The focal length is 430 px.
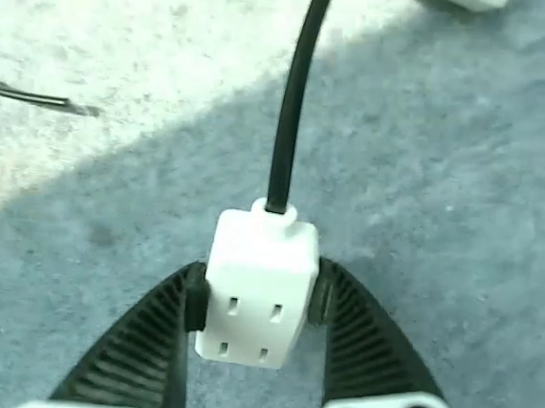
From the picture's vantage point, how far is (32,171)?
17.5 centimetres

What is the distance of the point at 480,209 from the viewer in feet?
0.522

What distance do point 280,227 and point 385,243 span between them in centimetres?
6.2

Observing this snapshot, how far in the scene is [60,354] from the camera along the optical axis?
7.90 inches

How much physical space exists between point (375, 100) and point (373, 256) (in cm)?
5.9

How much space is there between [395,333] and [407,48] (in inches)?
3.81

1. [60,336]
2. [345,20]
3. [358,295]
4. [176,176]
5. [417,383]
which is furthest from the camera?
[60,336]

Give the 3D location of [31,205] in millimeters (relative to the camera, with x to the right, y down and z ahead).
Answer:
(-100, 1, 180)

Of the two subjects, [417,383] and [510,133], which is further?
[510,133]

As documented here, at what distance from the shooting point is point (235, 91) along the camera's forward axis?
0.156 m

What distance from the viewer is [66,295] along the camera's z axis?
0.191 metres

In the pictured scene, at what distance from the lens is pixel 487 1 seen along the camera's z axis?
124 millimetres

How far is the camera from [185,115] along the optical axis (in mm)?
161

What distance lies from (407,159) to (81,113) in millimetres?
124

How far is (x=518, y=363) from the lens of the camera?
17.5cm

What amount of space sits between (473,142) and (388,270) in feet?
0.186

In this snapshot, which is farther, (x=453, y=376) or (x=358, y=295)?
(x=453, y=376)

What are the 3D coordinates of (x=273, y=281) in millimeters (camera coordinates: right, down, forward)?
(0, 21, 119)

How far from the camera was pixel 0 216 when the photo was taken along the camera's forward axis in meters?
0.183

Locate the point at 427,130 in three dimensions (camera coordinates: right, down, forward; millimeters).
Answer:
(55, -26, 153)

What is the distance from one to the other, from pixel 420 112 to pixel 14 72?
5.95 inches

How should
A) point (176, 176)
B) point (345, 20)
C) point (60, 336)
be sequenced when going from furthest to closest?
point (60, 336) → point (176, 176) → point (345, 20)

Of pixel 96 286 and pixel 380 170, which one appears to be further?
pixel 96 286
